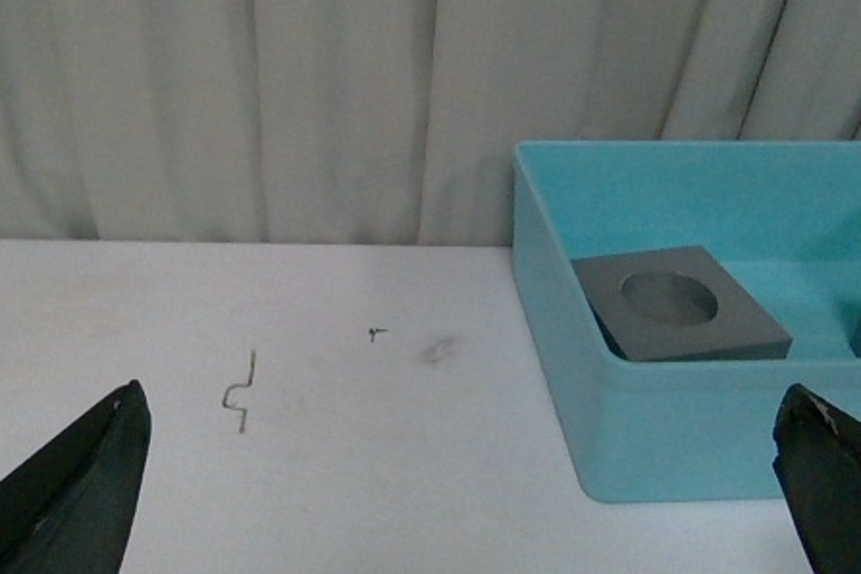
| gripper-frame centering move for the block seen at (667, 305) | Right: 15.2 cm, down: 17.9 cm. |
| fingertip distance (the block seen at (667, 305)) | 35.7 cm. |
